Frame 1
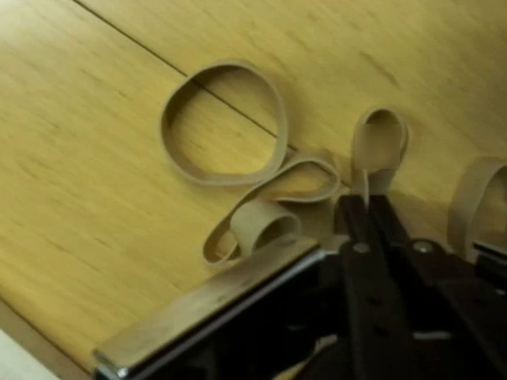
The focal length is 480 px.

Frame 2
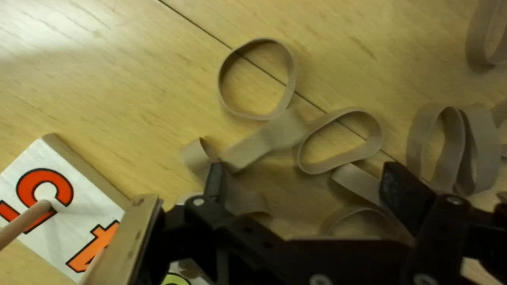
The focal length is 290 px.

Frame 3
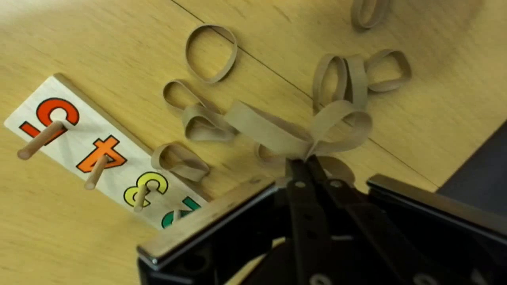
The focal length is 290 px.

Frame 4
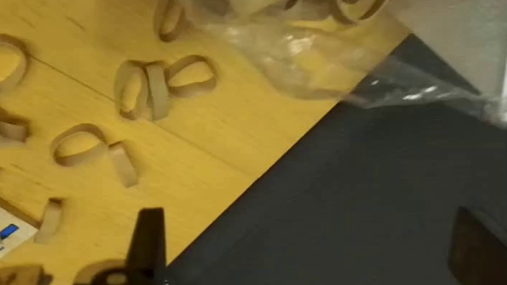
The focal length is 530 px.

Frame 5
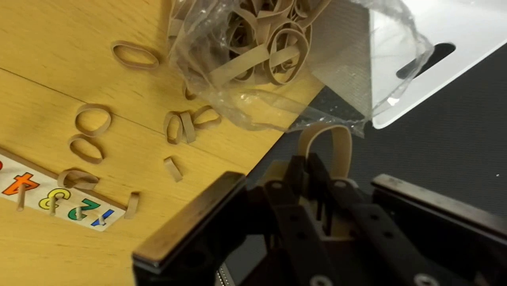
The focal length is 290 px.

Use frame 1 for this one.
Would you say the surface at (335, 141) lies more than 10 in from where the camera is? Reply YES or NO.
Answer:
NO
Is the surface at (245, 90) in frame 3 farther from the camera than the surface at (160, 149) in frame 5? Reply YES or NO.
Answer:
NO
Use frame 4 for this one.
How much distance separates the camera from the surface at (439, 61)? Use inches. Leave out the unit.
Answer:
20.7
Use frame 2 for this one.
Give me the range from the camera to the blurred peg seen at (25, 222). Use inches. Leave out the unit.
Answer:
5.2
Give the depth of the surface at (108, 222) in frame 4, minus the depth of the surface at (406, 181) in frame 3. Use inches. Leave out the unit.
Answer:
7.7
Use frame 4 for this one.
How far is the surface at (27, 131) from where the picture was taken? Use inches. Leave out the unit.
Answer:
16.3
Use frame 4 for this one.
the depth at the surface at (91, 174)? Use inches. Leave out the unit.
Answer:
18.5
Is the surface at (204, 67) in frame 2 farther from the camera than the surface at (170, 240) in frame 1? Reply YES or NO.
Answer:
NO
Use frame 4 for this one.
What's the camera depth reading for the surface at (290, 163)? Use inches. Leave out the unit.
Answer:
22.9
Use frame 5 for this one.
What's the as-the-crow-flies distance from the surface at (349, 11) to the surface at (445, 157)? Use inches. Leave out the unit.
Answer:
11.6
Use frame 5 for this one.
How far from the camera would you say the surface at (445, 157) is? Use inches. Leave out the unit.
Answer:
17.0
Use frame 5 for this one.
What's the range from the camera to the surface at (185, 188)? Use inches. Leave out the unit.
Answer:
20.4
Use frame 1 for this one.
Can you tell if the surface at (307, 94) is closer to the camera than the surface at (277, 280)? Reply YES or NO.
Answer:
NO
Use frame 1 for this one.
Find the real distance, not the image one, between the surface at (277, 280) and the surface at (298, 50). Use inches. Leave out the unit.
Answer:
3.2
